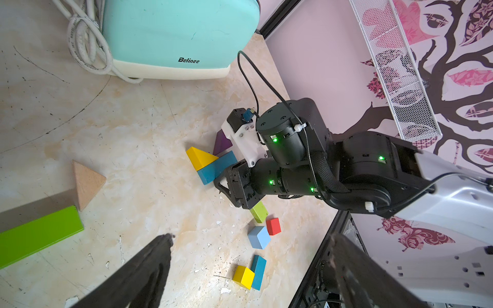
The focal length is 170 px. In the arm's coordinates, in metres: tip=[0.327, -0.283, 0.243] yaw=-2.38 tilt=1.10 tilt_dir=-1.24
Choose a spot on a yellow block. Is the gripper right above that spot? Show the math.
Yellow block: pixel (244, 276)
Where the gripper would land: (149, 243)
Offset right in the picture ≈ 0.161 m
Offset up in the picture ≈ -0.049 m
Picture right, in the arm's axes = (cos(yaw), sin(yaw)) = (cos(-2.38), sin(-2.38)) = (-0.724, -0.690)
Picture up, in the arm's axes = (-sin(yaw), cos(yaw)) = (0.690, -0.724)
Move = offset right × picture right + offset up × picture up = 0.161 × (-0.724, -0.690) + (-0.049) × (0.690, -0.724) = (-0.150, -0.076) m
New position = tip + move = (0.327, -0.283) + (-0.150, -0.076) = (0.177, -0.359) m
Distance to move = √((-0.150)² + (-0.076)²) = 0.168 m
Lined up (within 0.02 m)? 0.168 ≥ 0.02, so no
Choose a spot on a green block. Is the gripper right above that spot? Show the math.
Green block: pixel (57, 228)
Where the gripper would land: (149, 243)
Offset right in the picture ≈ -0.098 m
Offset up in the picture ≈ 0.013 m
Picture right, in the arm's axes = (cos(yaw), sin(yaw)) = (cos(-2.38), sin(-2.38)) = (-0.724, -0.690)
Picture up, in the arm's axes = (-sin(yaw), cos(yaw)) = (0.690, -0.724)
Move = offset right × picture right + offset up × picture up = -0.098 × (-0.724, -0.690) + 0.013 × (0.690, -0.724) = (0.080, 0.058) m
New position = tip + move = (0.327, -0.283) + (0.080, 0.058) = (0.407, -0.225) m
Distance to move = √(0.080² + 0.058²) = 0.099 m
Lined up (within 0.02 m)? 0.099 ≥ 0.02, so no
